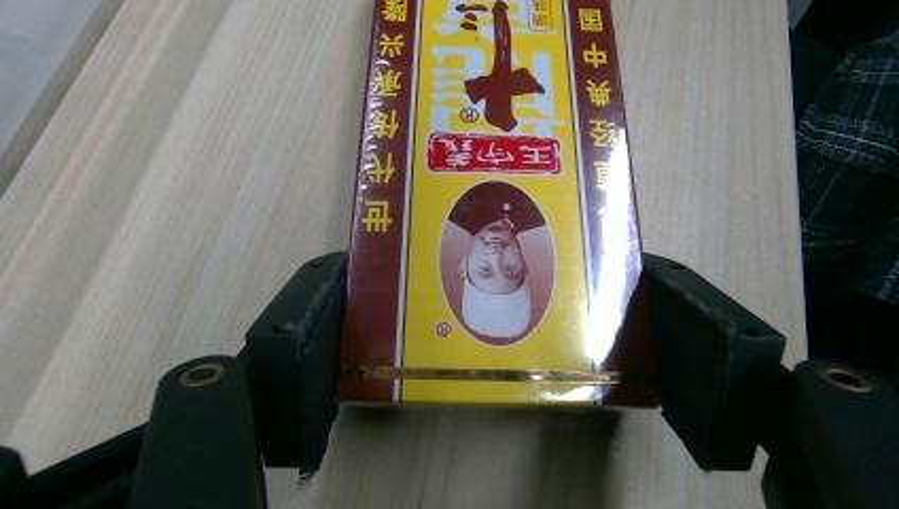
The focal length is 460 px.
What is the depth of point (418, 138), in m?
0.085
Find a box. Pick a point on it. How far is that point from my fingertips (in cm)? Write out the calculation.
Where the fingertips would meet: at (491, 281), depth: about 11.2 cm
Box: at (495, 317), depth: about 7.5 cm
Ahead = object depth - fingertip depth = 7.5 - 11.2 = -3.7 cm
Right of the fingertips: about -0.3 cm
Down from the fingertips: about 0.4 cm
Total distance = sqrt(ahead^2 + right^2 + down^2) = sqrt((-3.7)^2 + (-0.3)^2 + 0.4^2) = 3.7 cm
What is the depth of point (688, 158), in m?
0.131
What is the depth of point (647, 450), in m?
0.104
